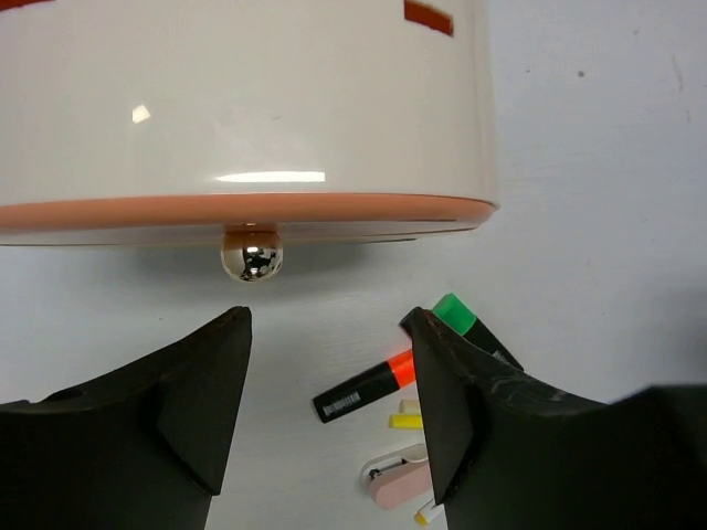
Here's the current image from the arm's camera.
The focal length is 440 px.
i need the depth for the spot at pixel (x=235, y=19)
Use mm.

113mm

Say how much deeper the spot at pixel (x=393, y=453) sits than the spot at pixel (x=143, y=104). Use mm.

282mm

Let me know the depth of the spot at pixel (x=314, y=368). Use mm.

378mm

